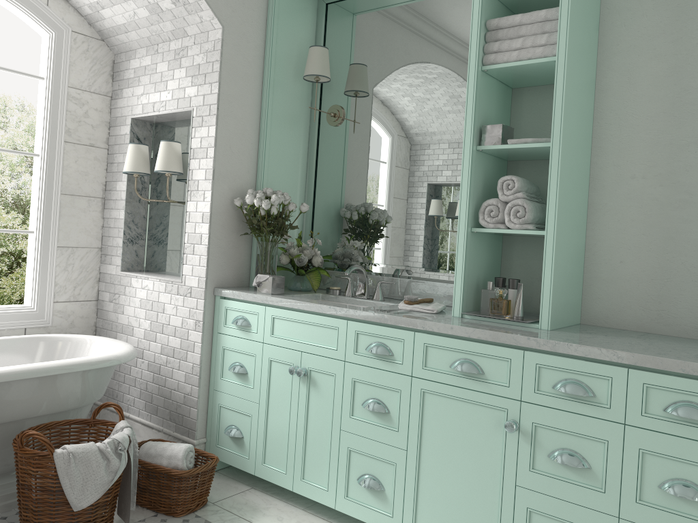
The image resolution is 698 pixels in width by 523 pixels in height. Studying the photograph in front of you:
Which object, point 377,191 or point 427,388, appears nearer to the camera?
point 427,388

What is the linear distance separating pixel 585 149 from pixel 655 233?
1.72ft

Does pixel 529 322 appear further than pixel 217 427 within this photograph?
No

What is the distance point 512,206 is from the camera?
2915mm

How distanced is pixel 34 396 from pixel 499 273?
8.30ft

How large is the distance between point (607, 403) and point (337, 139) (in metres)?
2.47

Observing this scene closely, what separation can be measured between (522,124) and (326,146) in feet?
4.63

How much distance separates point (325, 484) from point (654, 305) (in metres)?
1.87

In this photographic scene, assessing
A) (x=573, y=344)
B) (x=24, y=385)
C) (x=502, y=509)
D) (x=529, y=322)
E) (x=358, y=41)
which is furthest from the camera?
(x=358, y=41)

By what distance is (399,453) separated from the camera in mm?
2872

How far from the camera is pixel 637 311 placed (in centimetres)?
292

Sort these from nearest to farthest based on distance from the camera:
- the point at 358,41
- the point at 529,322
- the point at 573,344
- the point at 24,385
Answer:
the point at 573,344
the point at 529,322
the point at 24,385
the point at 358,41

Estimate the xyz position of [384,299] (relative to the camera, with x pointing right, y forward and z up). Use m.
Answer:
(0.21, 3.63, -0.38)

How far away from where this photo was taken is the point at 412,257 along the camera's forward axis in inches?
146

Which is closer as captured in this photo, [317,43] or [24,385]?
[24,385]

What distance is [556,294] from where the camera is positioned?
2.78 m

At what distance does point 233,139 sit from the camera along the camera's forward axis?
12.5 feet

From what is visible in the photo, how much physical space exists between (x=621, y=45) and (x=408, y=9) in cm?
135

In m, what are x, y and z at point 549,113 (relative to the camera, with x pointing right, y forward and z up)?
(1.07, 3.23, 0.66)

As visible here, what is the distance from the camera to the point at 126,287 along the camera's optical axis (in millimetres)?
4213

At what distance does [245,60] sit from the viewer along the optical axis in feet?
12.7

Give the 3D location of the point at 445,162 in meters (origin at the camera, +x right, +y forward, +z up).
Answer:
(0.58, 3.60, 0.44)

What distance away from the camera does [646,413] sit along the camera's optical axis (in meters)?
2.23
